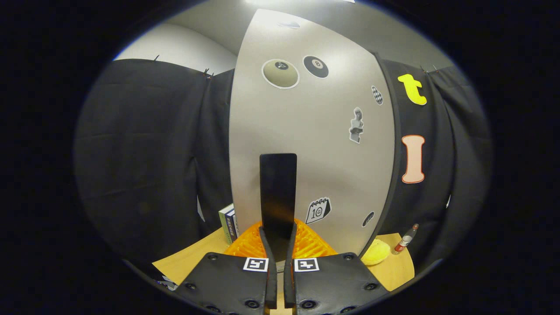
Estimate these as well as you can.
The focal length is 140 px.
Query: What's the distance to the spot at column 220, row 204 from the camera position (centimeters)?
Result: 87 centimeters or so.
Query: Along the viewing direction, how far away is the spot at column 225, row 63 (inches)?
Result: Estimated at 52 inches.
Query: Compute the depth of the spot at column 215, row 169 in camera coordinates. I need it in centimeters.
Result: It's about 86 centimeters away.
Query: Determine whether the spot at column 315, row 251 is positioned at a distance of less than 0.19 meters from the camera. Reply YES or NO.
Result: YES.
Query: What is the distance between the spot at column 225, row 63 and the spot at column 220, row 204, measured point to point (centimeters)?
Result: Around 192 centimeters.
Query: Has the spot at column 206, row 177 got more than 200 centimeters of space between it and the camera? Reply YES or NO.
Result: NO.
